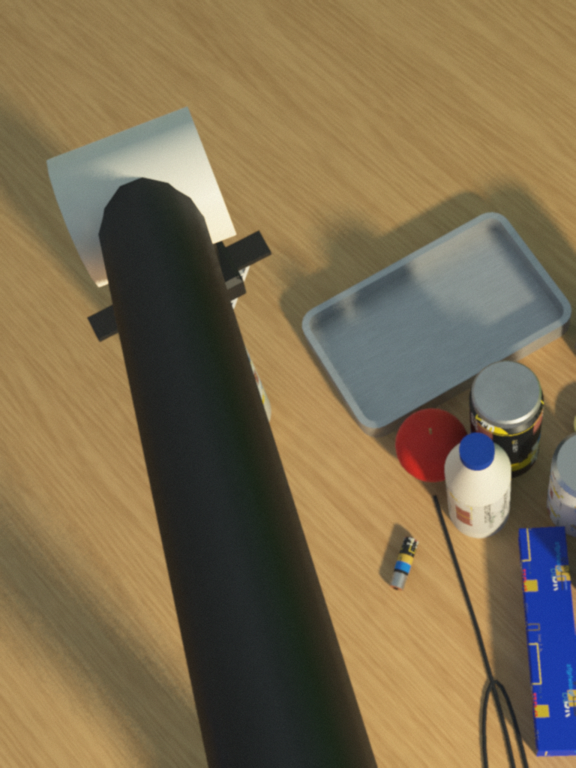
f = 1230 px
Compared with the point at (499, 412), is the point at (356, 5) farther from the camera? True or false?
True

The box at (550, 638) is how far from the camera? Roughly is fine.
The depth is 4 ft.

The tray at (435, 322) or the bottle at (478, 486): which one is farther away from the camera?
The tray, it's more distant.

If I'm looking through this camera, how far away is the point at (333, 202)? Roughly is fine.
Close to 4 ft.

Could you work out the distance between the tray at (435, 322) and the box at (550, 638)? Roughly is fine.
My estimate is 1 ft.

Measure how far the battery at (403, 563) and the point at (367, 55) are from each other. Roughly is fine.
Best guess: 2 ft.

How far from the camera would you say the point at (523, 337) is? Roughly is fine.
That's 4 ft.

